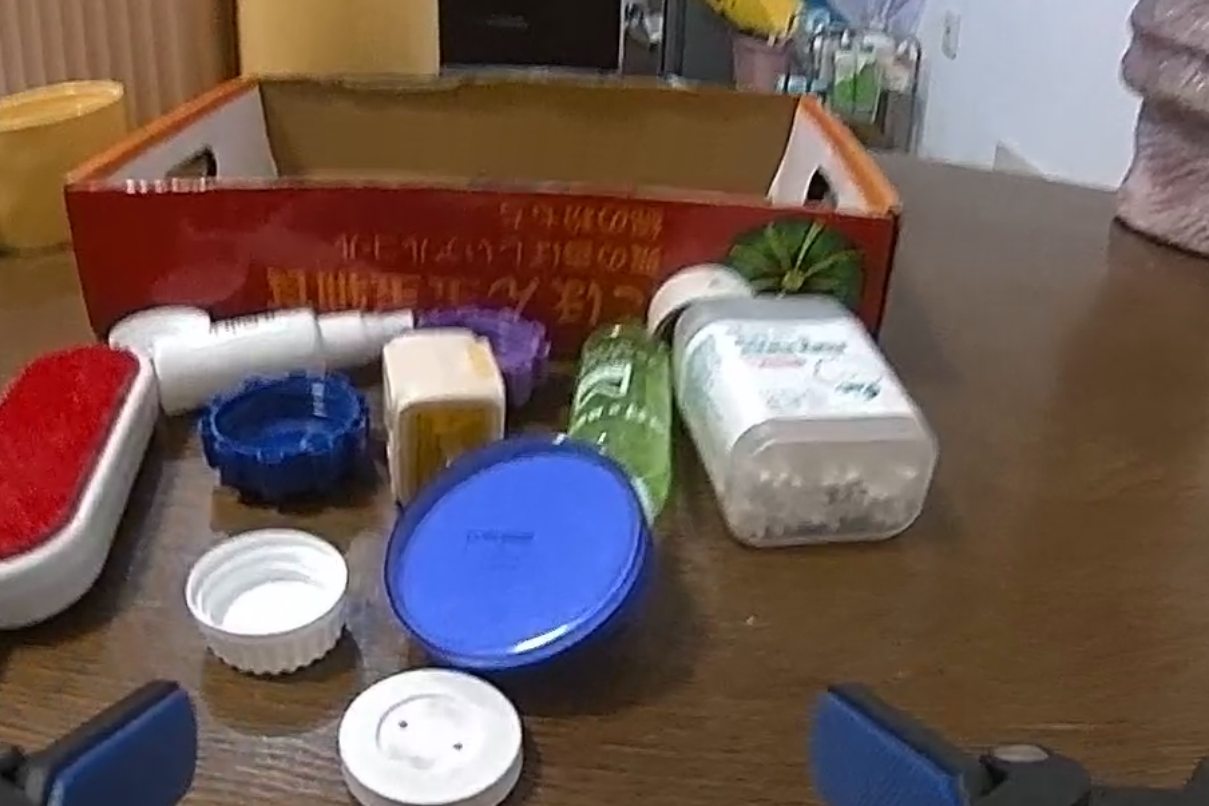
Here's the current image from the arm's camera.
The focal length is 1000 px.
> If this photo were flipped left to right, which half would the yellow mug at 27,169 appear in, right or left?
right
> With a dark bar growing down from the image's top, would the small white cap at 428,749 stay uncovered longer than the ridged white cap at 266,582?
yes
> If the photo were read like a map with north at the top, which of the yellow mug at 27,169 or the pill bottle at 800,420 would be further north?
the yellow mug
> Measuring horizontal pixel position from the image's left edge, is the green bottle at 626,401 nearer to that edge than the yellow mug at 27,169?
no
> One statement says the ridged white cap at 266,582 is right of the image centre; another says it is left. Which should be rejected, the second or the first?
the first
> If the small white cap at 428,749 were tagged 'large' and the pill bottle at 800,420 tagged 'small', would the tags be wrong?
yes
